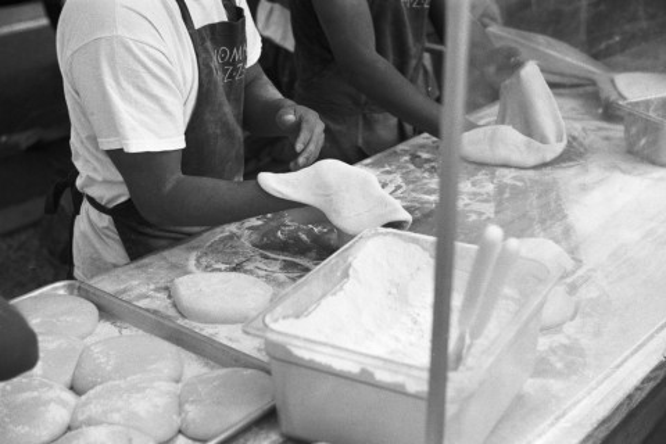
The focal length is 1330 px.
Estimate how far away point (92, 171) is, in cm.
197.6
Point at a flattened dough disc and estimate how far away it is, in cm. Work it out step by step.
Pixel: (339, 194)
Endpoints: (261, 172), (411, 217)
Size in the image = √((411 - 261)² + (217 - 172)²) = 157 px
Physical size ≈ 22.0 cm
Depth = focal length × physical size / size in the image = 1330 × 22.0 / 157 = 186.4 cm
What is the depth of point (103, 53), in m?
1.775
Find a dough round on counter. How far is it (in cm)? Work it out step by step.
Pixel: (126, 361)
Endpoints: (75, 369), (179, 354)
Size in the image = √((179 - 75)² + (369 - 354)²) = 105 px
Physical size ≈ 13.3 cm
Depth = focal length × physical size / size in the image = 1330 × 13.3 / 105 = 168.5 cm
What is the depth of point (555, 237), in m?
1.880
